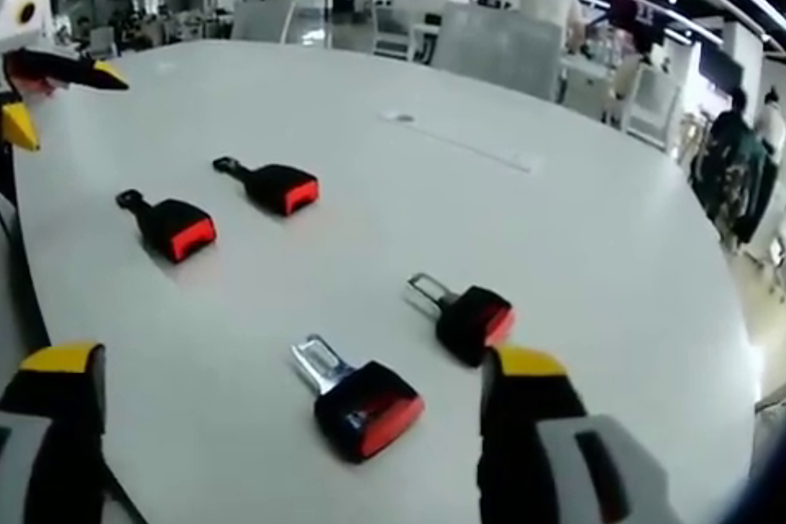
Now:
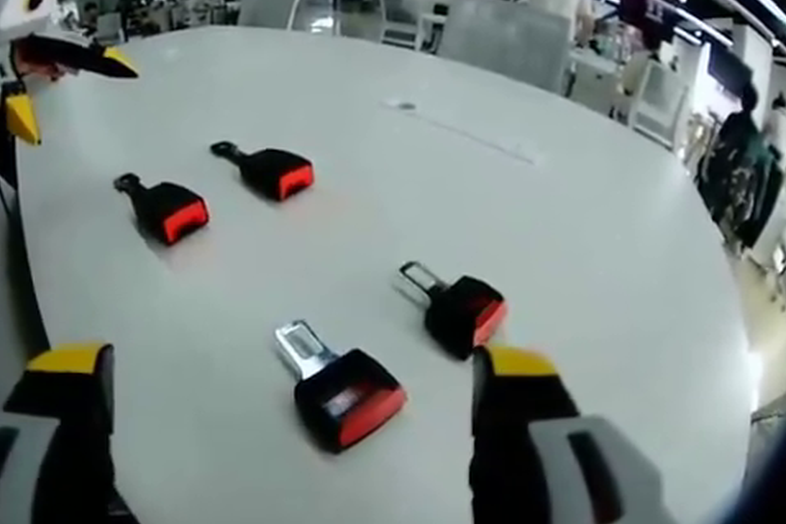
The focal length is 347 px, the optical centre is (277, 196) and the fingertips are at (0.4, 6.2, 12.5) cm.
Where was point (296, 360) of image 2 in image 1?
[313, 375]
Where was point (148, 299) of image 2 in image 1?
[156, 317]
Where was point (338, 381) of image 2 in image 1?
[358, 394]
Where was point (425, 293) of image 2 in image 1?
[435, 304]
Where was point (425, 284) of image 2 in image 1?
[435, 296]
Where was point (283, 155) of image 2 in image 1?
[287, 170]
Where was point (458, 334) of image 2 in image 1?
[470, 343]
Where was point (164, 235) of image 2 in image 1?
[172, 253]
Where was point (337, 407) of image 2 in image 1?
[358, 419]
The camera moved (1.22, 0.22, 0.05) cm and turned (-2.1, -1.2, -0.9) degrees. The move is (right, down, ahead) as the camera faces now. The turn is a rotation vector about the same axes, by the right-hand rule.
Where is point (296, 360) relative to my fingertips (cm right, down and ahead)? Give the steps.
In image 1: (313, 375)
Lens distortion: too large to triangulate
Depth ≈ 19.6 cm
Right of the camera ≈ 1.1 cm
Down from the camera ≈ 10.1 cm
Offset = (right, down, depth) - fingertips = (1.1, 10.1, 19.6) - (0.4, 6.2, 12.5) = (0.7, 3.9, 7.1) cm
Is that point where the fingertips would close? no
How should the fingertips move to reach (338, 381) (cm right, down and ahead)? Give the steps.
In image 1: (358, 394)
Lens distortion: too large to triangulate
Depth ≈ 16.3 cm
Right of the camera ≈ 3.2 cm
Down from the camera ≈ 9.8 cm
Offset = (right, down, depth) - fingertips = (3.2, 9.8, 16.3) - (0.4, 6.2, 12.5) = (2.8, 3.6, 3.8) cm
Is that point where the fingertips would close? no
